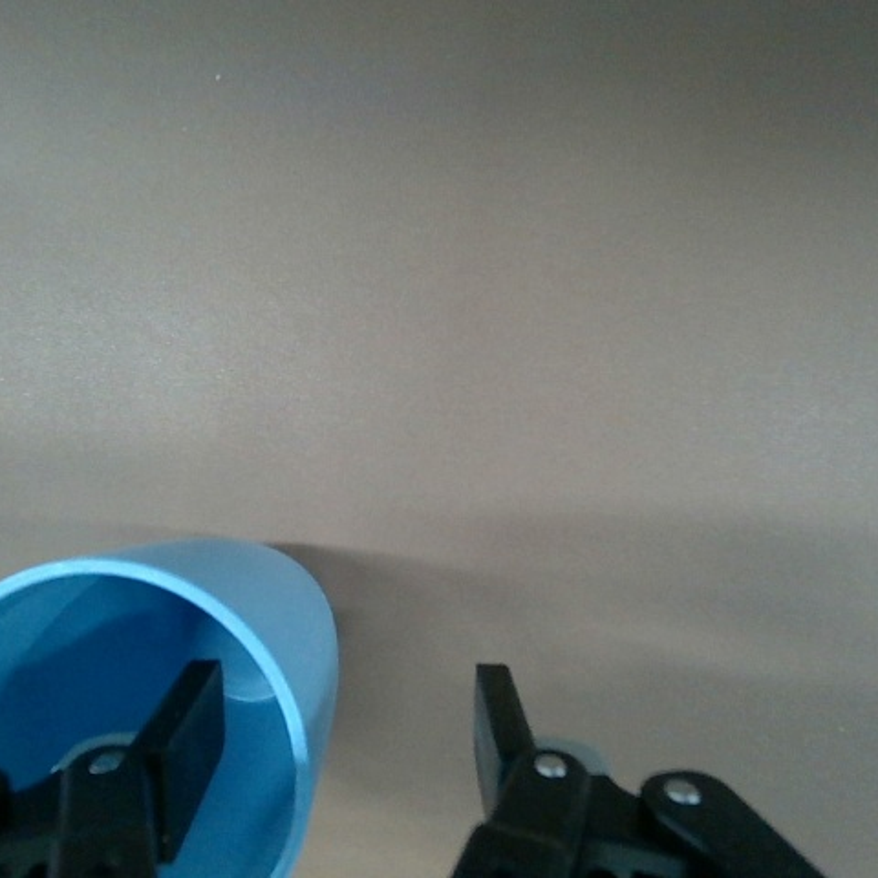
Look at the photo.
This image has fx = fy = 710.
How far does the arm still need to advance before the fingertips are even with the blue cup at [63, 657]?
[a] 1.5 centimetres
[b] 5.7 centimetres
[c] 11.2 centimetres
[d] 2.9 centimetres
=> [a] 1.5 centimetres
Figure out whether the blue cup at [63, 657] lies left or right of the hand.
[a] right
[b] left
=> [b] left
